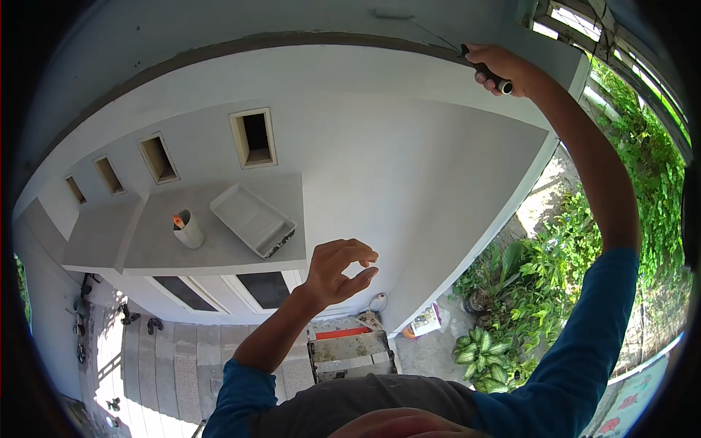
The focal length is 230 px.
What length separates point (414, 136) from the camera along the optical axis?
74.3cm

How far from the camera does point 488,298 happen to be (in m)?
2.48

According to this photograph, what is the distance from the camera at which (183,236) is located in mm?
545

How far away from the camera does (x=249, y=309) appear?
1965mm

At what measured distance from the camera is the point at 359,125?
71.9 cm

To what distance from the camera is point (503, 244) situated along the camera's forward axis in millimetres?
2656

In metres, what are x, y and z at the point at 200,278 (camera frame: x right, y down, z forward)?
(-1.236, 0.487, 1.417)

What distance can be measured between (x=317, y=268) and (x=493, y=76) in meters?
0.38

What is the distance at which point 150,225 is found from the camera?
65.9 cm

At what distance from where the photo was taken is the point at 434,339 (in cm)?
246.4

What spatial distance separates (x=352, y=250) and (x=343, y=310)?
2620mm

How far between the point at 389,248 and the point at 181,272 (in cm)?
124.7

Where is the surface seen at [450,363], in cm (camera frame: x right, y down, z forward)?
(122.1, 191.2, 228.9)

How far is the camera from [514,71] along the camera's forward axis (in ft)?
0.70

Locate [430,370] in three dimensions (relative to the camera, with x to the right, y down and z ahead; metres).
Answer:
(0.903, 1.872, 2.180)

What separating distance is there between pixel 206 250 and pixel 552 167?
112.67 inches

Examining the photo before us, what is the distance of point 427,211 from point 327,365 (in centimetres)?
213.4
